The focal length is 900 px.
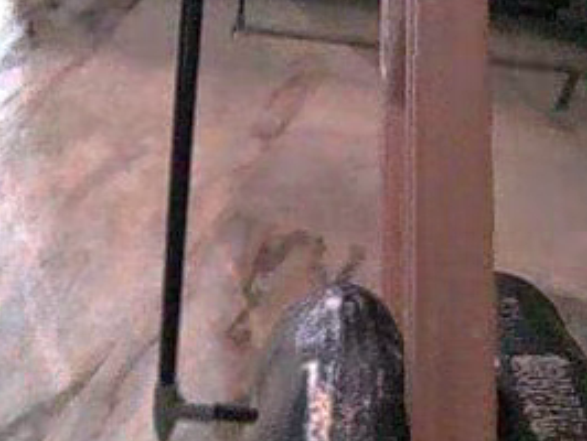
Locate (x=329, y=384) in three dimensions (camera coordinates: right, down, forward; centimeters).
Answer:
(0.3, 1.2, 6.7)

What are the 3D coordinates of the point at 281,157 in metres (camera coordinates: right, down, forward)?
(-0.014, -0.078, 1.130)

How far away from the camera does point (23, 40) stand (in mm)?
1217

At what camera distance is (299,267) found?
101.5 centimetres

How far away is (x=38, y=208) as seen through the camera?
3.370 ft

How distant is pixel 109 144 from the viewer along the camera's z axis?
1.111 metres

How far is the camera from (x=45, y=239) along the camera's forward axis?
3.279 feet

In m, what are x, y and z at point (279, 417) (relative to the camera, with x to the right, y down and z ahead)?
(-0.001, 0.015, 0.067)

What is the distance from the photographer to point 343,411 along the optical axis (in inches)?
2.53

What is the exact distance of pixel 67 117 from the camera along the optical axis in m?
1.131

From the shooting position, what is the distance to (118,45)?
4.061ft

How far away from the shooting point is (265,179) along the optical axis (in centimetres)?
110.3

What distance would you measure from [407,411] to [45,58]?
120.4 centimetres
